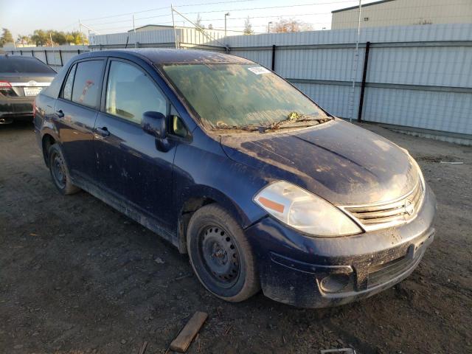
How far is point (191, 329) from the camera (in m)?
2.381
